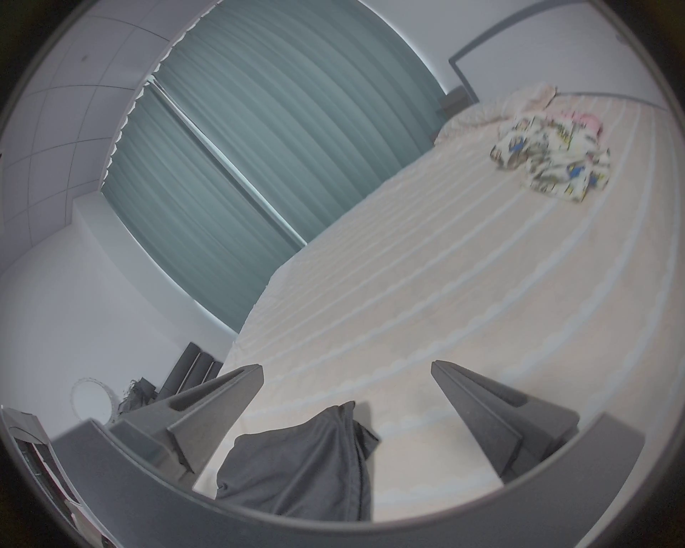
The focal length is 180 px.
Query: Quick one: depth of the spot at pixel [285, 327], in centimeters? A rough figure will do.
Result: Somewhere near 56 centimeters.
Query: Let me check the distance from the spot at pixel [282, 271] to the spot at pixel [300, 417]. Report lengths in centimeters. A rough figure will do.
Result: Somewhere around 106 centimeters.
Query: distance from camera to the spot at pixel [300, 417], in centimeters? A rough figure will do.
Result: That's 26 centimeters.
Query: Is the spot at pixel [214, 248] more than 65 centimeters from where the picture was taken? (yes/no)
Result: Yes.
